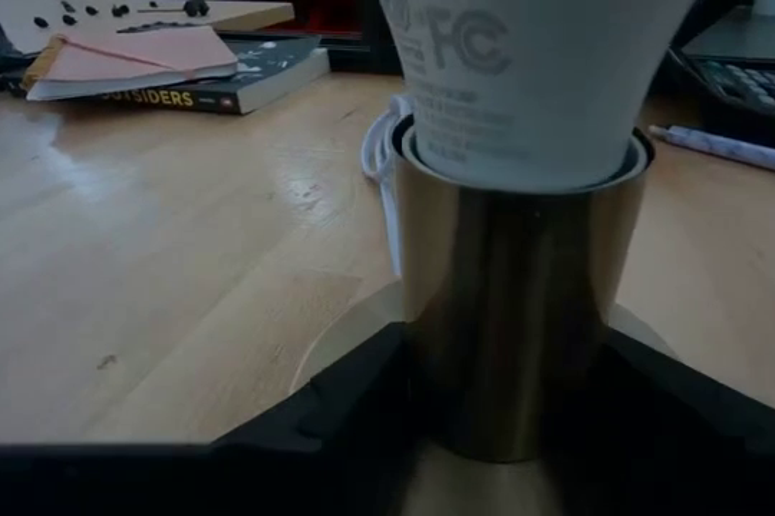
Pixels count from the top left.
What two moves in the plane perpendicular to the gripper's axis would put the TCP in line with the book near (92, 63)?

27.4 cm to the left, then 7.7 cm up

